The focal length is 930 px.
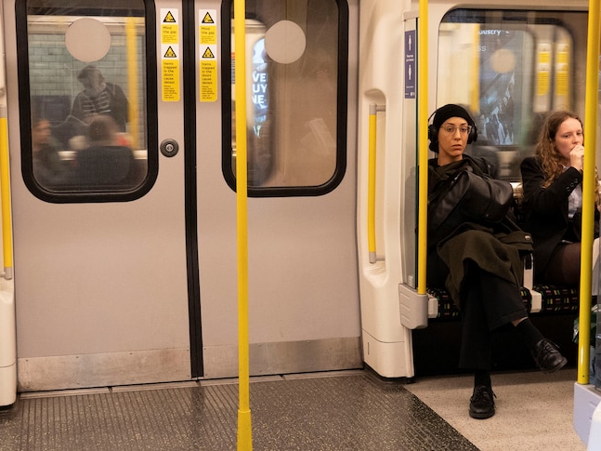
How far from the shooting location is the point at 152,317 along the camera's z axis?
4639 millimetres

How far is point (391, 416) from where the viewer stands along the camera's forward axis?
161 inches

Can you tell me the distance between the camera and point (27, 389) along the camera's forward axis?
4.52 m

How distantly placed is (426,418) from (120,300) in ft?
5.30

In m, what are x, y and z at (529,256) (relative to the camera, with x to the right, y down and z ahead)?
(1.12, 0.15, 4.50)

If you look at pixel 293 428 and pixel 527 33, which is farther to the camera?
pixel 527 33

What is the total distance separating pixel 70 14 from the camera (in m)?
4.41

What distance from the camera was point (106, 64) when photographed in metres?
4.50

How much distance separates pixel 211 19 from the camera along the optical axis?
4572mm

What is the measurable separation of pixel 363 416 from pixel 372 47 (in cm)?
178

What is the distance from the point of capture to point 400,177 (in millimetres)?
4507

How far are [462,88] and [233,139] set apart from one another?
1254mm

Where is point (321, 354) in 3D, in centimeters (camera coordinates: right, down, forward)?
(11, 68, 486)

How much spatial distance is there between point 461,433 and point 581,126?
1663 millimetres

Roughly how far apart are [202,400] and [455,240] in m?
1.41

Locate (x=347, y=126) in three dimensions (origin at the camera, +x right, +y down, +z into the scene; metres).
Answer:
(0.25, -0.52, 4.81)

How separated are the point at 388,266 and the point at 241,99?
1.96 meters

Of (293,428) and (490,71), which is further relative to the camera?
(490,71)

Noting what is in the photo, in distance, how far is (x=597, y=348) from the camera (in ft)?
8.17

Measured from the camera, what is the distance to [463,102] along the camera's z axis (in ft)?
16.2
